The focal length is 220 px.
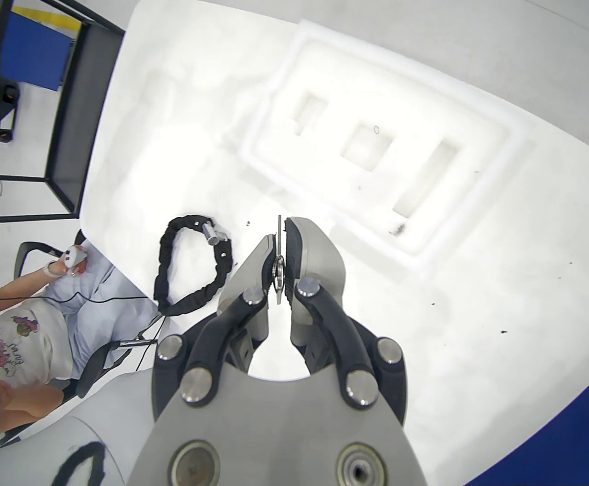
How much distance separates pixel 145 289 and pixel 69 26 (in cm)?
226.9

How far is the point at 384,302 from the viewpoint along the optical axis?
32.4 cm

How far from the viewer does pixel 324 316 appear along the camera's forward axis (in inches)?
3.05

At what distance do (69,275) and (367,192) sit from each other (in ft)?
3.207

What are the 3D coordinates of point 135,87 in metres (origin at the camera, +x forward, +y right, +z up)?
(0.453, -0.334, 0.319)

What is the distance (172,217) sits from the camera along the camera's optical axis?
454 mm

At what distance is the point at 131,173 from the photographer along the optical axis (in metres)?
0.484

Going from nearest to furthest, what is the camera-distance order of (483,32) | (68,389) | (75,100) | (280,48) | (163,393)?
(163,393) < (483,32) < (280,48) < (68,389) < (75,100)

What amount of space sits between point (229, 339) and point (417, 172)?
0.289 m

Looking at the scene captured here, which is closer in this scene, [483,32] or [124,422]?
[483,32]

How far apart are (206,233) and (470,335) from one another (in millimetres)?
431

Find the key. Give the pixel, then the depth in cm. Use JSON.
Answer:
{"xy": [278, 270], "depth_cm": 10.9}

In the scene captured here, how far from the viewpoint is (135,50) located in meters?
0.441

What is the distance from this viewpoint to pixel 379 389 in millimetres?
63

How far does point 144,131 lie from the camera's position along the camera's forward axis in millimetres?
457

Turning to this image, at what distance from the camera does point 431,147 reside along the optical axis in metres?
0.258

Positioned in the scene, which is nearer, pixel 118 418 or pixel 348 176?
pixel 348 176

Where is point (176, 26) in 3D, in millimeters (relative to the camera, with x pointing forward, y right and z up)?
(396, -216, 403)
